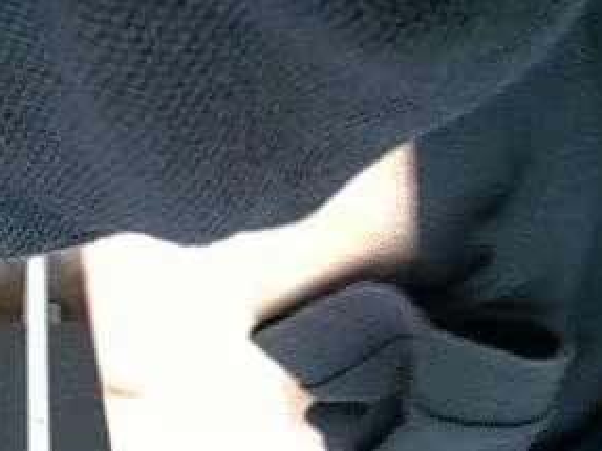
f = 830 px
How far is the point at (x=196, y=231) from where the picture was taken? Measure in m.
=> 0.086 metres
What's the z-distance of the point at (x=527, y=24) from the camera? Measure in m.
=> 0.075 metres
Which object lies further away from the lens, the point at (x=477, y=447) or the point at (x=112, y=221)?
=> The point at (x=477, y=447)
